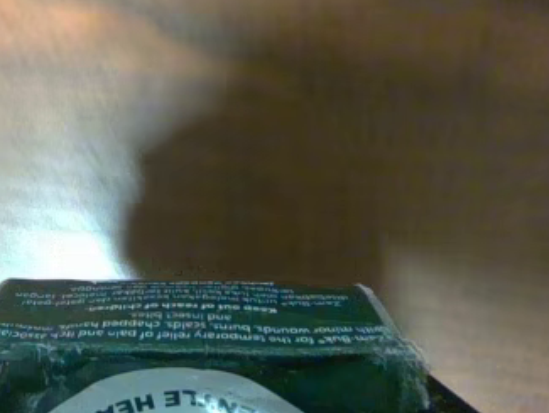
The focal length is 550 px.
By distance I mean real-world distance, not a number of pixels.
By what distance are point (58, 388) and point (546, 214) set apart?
0.104 meters

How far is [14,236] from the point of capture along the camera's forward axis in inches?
4.95

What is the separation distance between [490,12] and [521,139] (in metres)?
0.026

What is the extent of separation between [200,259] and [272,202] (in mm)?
21

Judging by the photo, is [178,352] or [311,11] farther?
[311,11]

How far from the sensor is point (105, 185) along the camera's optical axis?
124mm

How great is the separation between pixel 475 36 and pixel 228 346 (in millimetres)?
85

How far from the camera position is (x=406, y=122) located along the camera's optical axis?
122 millimetres

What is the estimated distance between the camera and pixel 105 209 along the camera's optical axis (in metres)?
0.125

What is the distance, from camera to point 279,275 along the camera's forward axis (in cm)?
12.8

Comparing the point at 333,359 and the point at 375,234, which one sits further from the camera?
the point at 375,234

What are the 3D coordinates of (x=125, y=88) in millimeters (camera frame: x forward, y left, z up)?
(120, 34, 27)

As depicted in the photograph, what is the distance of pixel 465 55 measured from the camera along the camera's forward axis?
120mm

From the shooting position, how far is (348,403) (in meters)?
0.072

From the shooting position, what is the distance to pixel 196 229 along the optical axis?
126 mm

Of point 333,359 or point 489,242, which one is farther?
point 489,242

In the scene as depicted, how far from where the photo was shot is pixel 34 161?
0.123m

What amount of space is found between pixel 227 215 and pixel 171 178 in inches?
0.60

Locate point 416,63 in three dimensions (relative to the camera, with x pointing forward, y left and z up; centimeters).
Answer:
(12.0, -2.8, 2.9)

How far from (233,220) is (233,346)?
58mm

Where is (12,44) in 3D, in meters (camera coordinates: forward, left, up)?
(0.118, 0.060, 0.037)
